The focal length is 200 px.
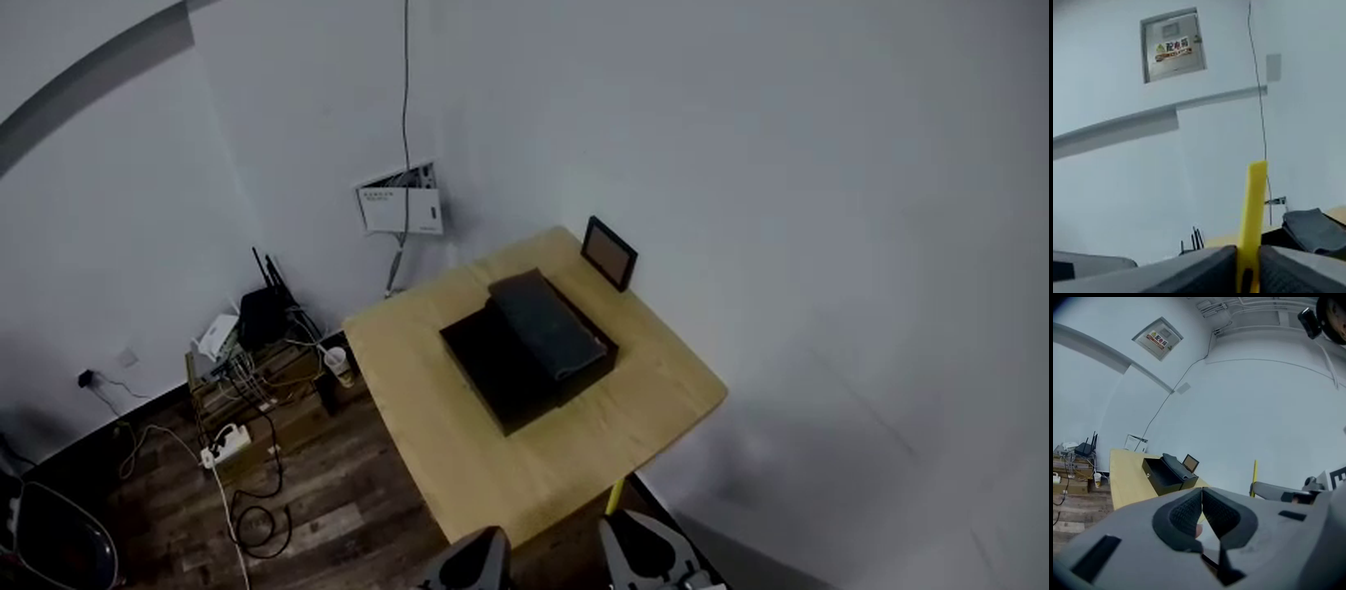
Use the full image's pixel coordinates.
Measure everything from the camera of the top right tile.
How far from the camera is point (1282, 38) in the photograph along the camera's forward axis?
3.333ft

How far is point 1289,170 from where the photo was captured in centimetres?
124.7

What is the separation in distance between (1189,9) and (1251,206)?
1.728 meters

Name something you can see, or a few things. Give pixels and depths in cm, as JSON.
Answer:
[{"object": "yellow stick", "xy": [1252, 214], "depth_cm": 11.1}]

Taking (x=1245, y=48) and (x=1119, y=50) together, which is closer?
(x=1245, y=48)

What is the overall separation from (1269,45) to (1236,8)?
1.509 feet

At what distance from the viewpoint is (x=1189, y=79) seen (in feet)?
4.463

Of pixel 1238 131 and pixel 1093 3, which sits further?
pixel 1093 3

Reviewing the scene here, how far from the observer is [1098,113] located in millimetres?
1481

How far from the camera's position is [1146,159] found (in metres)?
1.533

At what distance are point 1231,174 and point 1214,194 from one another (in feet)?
0.595

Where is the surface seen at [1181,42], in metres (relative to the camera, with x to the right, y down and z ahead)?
(-0.158, -0.790, 1.439)

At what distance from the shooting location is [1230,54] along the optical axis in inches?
51.93

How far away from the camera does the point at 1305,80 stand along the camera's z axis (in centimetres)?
85.7

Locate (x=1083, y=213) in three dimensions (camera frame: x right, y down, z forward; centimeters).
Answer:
(-102.5, 56.9, 162.4)

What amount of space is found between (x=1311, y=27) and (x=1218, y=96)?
0.761 meters

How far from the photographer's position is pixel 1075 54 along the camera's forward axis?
1580 millimetres
